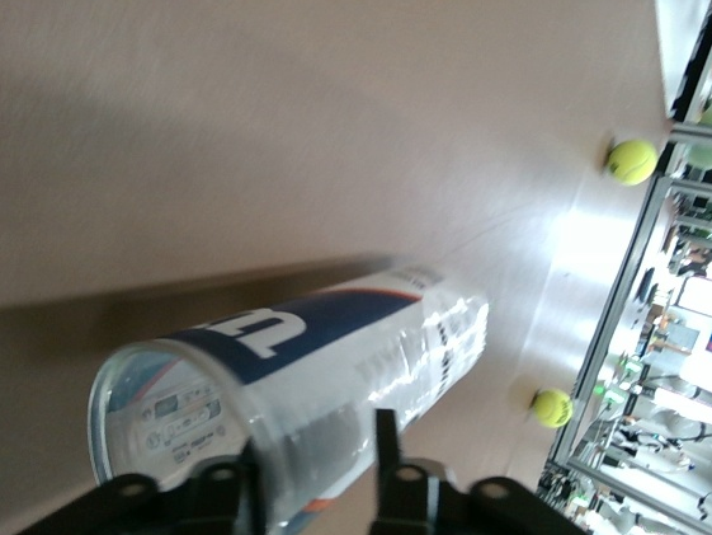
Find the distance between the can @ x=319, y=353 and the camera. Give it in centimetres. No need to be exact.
Approx. 17 centimetres.
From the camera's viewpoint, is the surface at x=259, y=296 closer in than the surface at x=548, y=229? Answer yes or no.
Yes.
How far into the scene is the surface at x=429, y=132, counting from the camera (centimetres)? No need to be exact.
Approx. 31 centimetres.
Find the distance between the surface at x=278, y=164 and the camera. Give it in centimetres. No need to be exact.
Approx. 21 centimetres.
